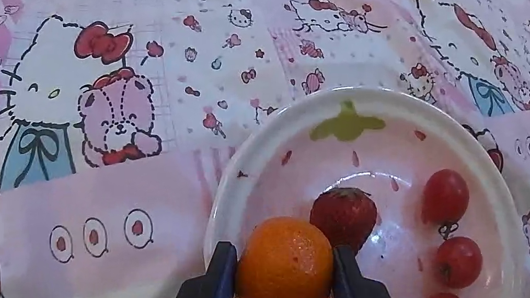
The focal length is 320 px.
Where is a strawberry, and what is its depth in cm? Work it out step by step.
Location: (342, 215)
Edge pixels: (316, 198), (370, 232)
Apparent size = sqrt((370 - 316)**2 + (232 - 198)**2) = 64 px
Physical size ~ 3.2 cm
Distance = focal length * physical size / apparent size = 320 * 3.2 / 64 = 16.0 cm
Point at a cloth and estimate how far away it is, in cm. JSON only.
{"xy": [113, 21], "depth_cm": 18.3}
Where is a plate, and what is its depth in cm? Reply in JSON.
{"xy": [380, 141], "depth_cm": 19.7}
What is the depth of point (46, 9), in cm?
17.1
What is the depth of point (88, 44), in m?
0.172
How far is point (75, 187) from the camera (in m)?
0.136
